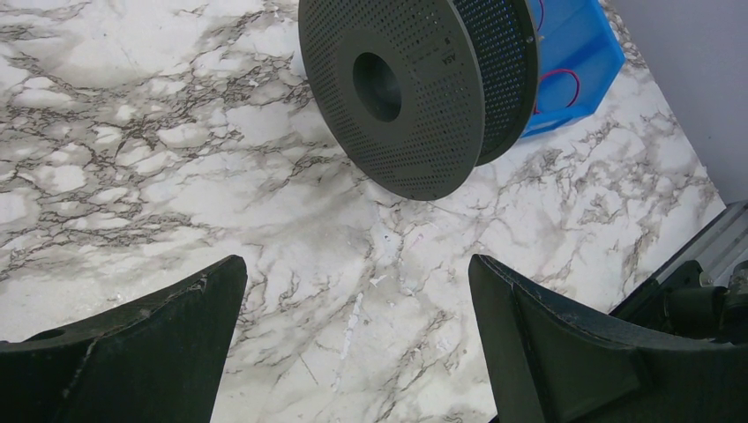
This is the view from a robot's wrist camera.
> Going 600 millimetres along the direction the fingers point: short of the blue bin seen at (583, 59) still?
No.
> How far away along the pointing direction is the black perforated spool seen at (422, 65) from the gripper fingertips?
~14.9 centimetres.
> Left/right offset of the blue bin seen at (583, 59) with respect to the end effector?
25.4 centimetres right.
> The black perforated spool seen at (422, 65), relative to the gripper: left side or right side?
Right.
